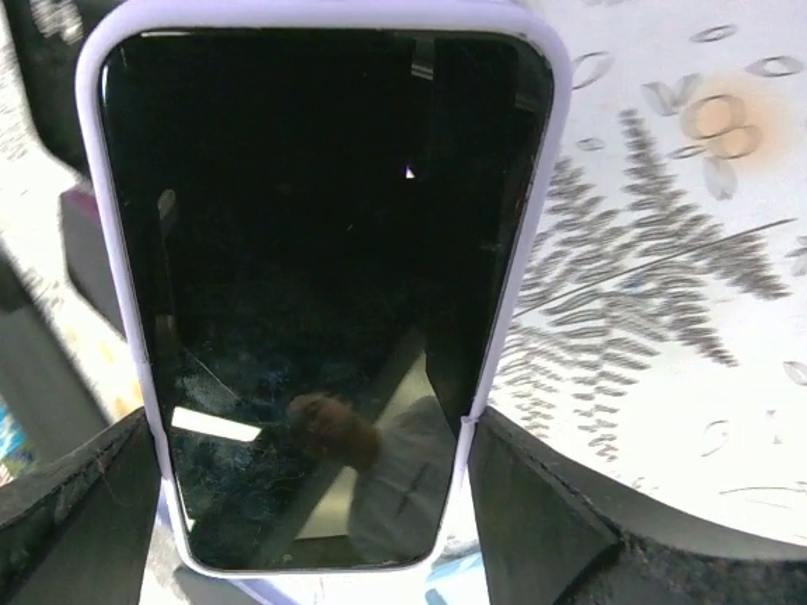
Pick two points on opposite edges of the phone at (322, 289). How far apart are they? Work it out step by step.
Actual size ≈ 7.3 cm
Edges: (116, 289), (517, 289)
Size in the image = 517 − 116 = 401 px
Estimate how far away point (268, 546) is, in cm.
15.7
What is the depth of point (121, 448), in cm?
11.2
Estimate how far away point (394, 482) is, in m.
0.142
